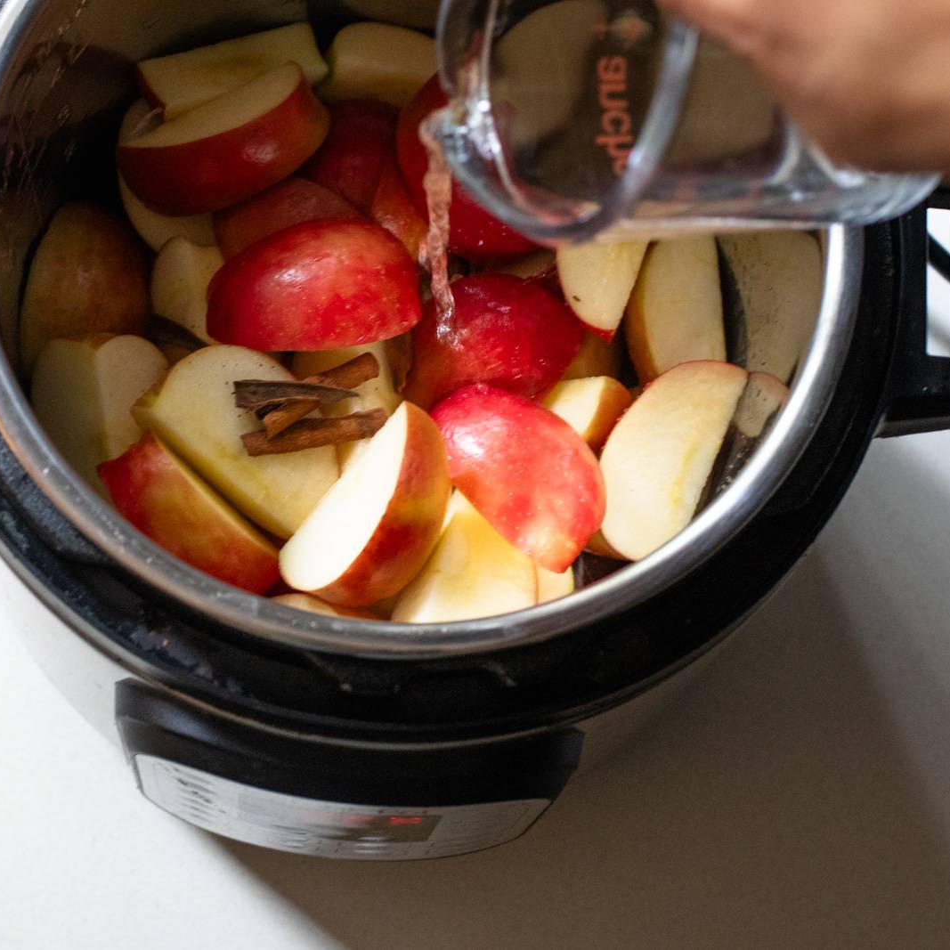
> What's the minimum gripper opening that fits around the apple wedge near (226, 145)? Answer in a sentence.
To grasp the apple wedge near (226, 145), the gripper must open about 34 millimeters.
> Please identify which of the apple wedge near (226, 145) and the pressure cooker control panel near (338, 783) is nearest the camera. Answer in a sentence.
Measured from the camera, the closer of the apple wedge near (226, 145) and the pressure cooker control panel near (338, 783) is the pressure cooker control panel.
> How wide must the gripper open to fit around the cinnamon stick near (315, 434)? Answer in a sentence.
The span of the cinnamon stick near (315, 434) from edge to edge is 9 millimeters.
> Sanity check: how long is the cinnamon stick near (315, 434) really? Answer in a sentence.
The true length of the cinnamon stick near (315, 434), not its pixel size, is 45 millimeters.
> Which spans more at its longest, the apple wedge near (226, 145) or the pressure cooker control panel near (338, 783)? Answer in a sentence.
Of the two objects, the apple wedge near (226, 145) and the pressure cooker control panel near (338, 783), the larger is the pressure cooker control panel.
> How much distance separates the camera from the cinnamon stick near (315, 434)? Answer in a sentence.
The cinnamon stick near (315, 434) lies at roughly 484 millimeters from the camera.
